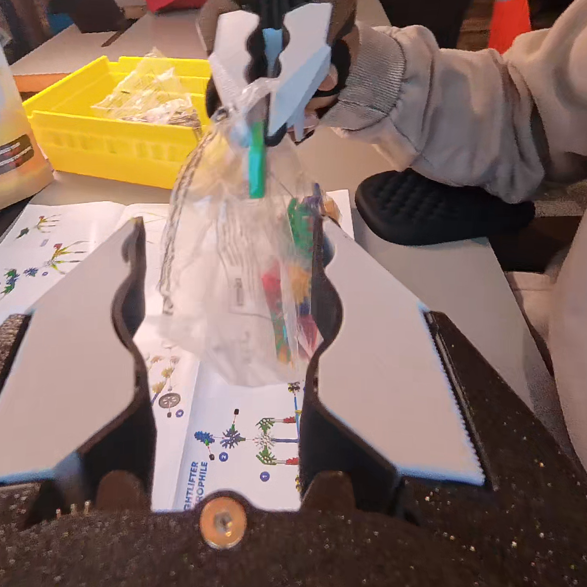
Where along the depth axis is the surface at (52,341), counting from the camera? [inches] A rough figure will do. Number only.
3
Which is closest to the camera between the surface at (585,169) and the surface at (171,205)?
surface at (171,205)
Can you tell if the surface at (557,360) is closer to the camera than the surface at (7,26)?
yes
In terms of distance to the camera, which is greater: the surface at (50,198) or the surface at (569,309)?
surface at (50,198)
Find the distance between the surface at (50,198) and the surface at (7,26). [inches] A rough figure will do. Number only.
123
